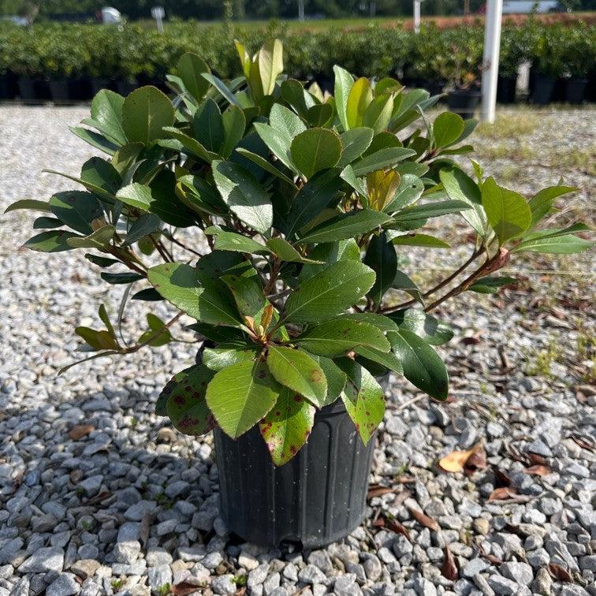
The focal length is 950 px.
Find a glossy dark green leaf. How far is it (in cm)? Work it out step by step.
Pixel: (421, 364)
Endpoints: (397, 333), (446, 398)
Span in pixels = √((446 - 397)² + (398 - 333)²) = 81 px
Actual span ≈ 7.9 cm
Distance from the camera = focal length × actual span / span in pixels = 950 × 7.9 / 81 = 92.7 cm
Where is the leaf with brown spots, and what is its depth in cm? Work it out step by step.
Pixel: (362, 398)
Endpoints: (351, 359), (370, 439)
Span in pixels = √((370 - 351)² + (439 - 359)²) = 82 px
Actual span ≈ 7.6 cm
Distance from the camera = focal length × actual span / span in pixels = 950 × 7.6 / 82 = 88.0 cm
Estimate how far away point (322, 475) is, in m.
1.032
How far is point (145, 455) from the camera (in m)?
1.268
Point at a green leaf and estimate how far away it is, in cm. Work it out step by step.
Pixel: (341, 337)
Endpoints: (292, 340), (384, 336)
Span in pixels = √((384 - 292)² + (340 - 336)²) = 92 px
Actual span ≈ 7.7 cm
Distance from the camera = focal length × actual span / span in pixels = 950 × 7.7 / 92 = 79.5 cm
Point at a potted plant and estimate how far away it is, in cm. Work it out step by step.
Pixel: (284, 265)
Endpoints: (198, 56), (355, 525)
Span in pixels = √((355 - 198)² + (525 - 56)²) = 495 px
Actual span ≈ 45.7 cm
Distance from the camera = focal length × actual span / span in pixels = 950 × 45.7 / 495 = 87.7 cm
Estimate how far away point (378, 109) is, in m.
0.903
